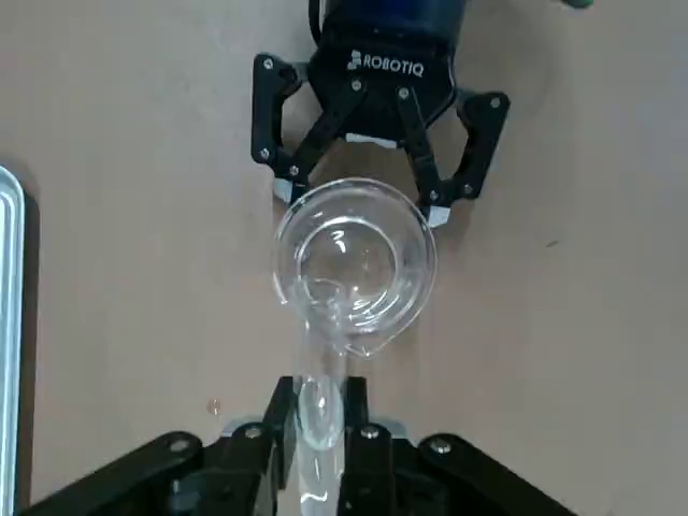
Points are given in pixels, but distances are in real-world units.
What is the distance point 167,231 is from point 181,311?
56 millimetres

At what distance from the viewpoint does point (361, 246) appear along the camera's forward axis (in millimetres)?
234

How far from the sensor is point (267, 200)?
29.3 cm

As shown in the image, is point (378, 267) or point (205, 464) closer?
point (205, 464)

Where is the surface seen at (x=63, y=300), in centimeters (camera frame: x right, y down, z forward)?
(-18.9, 2.5, 27.8)

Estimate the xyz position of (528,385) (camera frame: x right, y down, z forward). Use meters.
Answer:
(0.133, 0.088, 0.302)

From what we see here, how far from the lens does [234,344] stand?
0.937 feet

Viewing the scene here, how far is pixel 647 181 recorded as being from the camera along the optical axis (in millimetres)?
319

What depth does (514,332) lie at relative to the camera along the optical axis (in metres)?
0.303

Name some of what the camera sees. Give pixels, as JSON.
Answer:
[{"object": "slender clear glass test tube", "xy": [320, 468]}]

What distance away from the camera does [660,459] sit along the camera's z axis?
0.307 metres

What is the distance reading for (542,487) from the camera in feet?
0.979

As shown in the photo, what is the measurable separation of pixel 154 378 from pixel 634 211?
1.220 feet

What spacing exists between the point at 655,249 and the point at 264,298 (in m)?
0.296

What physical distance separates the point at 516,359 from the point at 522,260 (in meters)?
0.072

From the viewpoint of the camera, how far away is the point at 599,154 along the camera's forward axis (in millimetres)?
317

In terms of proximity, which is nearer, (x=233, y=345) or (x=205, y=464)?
(x=205, y=464)

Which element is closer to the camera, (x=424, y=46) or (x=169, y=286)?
(x=424, y=46)
